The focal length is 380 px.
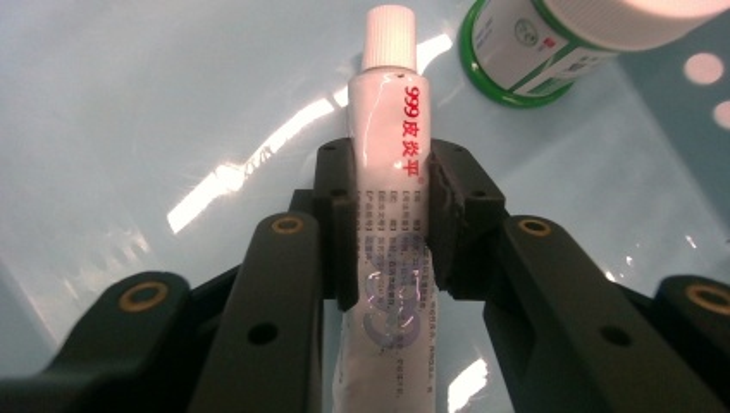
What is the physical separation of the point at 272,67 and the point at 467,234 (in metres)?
0.08

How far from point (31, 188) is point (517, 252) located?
0.13m

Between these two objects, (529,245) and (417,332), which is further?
(417,332)

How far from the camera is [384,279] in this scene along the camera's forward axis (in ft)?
0.31

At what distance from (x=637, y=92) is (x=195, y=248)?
0.475 feet

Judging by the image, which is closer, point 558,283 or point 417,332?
point 558,283

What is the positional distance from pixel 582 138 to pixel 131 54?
14.1 cm

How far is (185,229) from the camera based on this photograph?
0.365ft

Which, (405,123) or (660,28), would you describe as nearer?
(660,28)

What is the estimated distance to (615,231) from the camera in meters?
0.12

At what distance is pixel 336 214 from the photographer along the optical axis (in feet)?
0.26

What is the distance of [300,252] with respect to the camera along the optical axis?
70 millimetres

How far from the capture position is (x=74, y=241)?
10.9 cm

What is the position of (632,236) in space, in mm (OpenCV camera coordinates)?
(85, 9, 118)

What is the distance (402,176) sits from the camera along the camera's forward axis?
0.09 m

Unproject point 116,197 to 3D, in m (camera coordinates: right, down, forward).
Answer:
(-0.074, -0.003, 0.110)

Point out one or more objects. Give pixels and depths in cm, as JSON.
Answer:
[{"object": "white ointment tube", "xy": [388, 147], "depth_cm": 9.4}, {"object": "green label", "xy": [539, 52], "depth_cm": 8.6}]

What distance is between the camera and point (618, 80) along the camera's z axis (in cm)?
11.8
